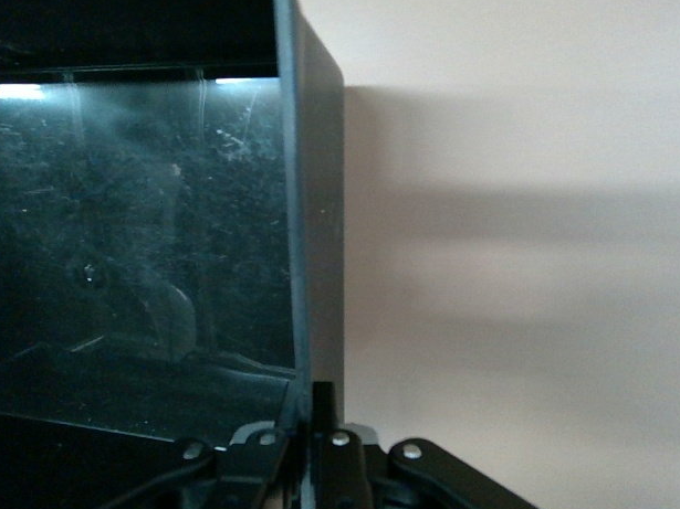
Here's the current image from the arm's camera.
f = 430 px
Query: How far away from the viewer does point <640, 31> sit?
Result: 21.4 cm
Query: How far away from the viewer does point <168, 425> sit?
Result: 25.1 cm
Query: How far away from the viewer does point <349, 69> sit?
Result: 24.1 cm
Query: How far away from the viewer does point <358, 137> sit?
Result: 25.0 cm
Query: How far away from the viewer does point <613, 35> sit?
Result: 21.7 cm
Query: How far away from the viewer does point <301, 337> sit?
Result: 12.1 cm
